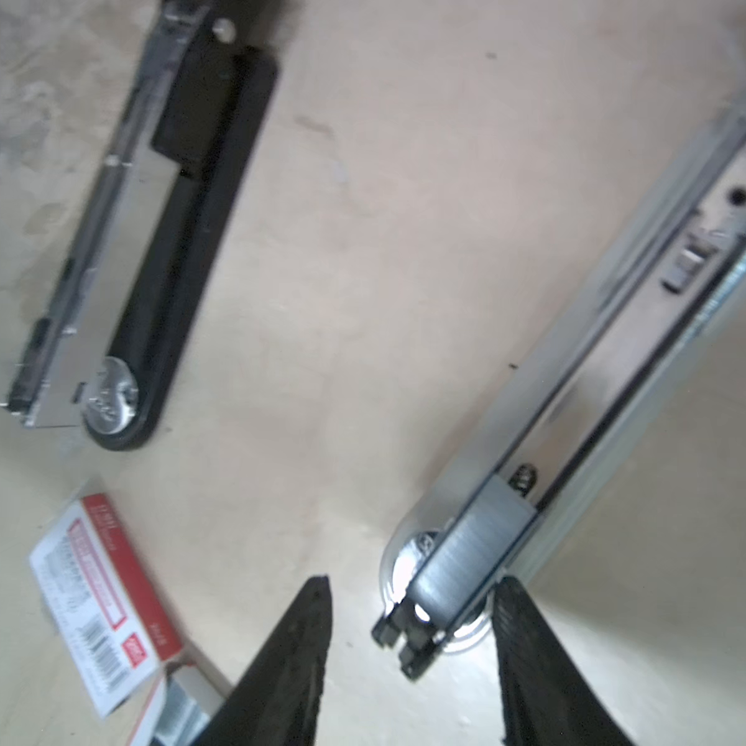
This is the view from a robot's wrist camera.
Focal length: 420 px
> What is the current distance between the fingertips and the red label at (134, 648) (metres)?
0.128 m
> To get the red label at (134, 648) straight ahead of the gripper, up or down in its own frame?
down
